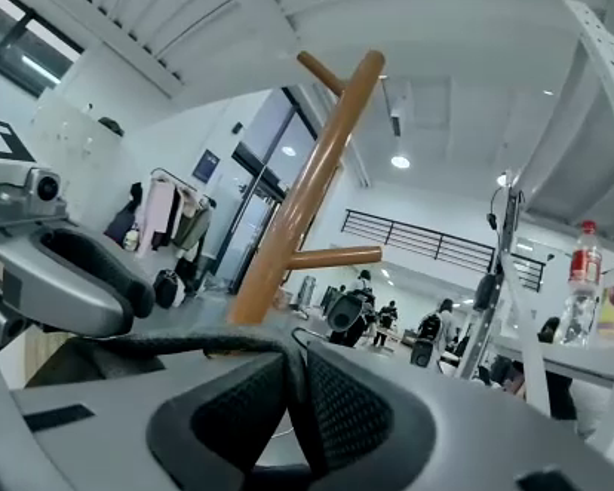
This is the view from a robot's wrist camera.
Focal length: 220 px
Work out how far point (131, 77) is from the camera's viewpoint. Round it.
180 cm or so.
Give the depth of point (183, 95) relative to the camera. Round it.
It's 235 cm away.
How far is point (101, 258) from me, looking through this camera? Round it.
The camera is 12 cm from point (101, 258).
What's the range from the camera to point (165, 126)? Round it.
The depth is 240 cm.
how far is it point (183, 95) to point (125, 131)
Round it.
My estimate is 90 cm.
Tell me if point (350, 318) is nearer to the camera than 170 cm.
No
